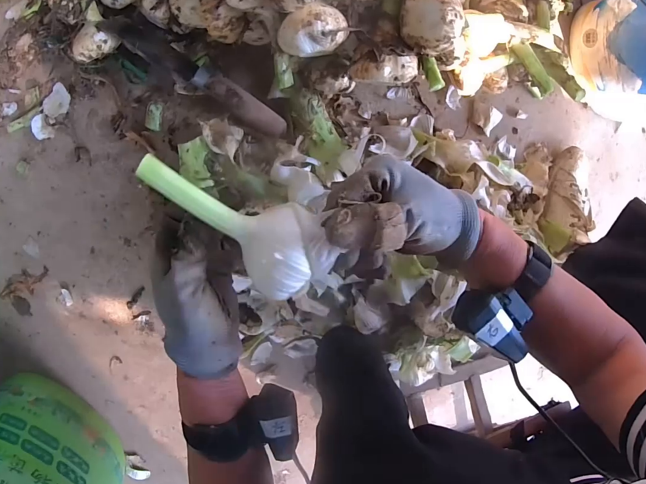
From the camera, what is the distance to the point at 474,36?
0.312 meters

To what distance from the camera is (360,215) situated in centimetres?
22.2

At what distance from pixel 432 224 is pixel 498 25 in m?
0.247

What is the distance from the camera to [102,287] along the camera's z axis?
417 mm

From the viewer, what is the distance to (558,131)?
49.1 centimetres

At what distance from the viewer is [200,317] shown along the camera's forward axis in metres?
0.251

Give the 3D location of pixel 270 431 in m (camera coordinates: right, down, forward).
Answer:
(-0.049, 0.155, 0.279)

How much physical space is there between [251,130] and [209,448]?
313 millimetres

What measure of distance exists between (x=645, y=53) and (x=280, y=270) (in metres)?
0.524

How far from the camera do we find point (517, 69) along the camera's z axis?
386mm

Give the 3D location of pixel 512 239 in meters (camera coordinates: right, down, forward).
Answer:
(0.142, -0.002, 0.255)

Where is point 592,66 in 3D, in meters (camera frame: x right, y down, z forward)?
(0.399, -0.276, 0.413)

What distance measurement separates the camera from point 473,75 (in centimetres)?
36.0

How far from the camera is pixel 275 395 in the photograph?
0.944ft

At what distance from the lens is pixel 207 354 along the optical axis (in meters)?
0.261

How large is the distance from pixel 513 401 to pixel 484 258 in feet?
1.860
